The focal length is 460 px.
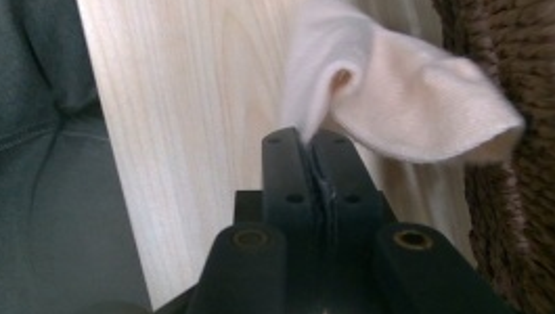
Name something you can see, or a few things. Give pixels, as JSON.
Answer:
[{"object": "dark brown woven wicker basket", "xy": [530, 97]}, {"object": "pale pink soft cloth sock", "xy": [390, 93]}]

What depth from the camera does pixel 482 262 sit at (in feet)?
0.603

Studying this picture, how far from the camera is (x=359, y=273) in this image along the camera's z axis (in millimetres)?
83

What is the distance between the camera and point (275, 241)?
7.2cm

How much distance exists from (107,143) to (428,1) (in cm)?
25.2

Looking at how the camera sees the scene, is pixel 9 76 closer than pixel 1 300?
Yes

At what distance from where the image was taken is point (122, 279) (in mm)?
311

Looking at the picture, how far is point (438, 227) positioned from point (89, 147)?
25.6cm

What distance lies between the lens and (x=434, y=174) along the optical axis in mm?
194

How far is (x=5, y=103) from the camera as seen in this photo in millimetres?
302

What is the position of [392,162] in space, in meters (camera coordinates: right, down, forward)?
(0.049, 0.002, 0.196)

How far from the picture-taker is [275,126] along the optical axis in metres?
0.201

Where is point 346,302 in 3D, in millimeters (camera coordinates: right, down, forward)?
(13, 26, 84)

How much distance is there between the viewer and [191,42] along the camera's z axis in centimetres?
20.1

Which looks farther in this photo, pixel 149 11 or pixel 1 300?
pixel 1 300

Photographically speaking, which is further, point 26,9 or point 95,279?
point 95,279

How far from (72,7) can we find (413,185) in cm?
24.9

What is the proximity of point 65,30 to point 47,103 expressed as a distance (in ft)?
0.186
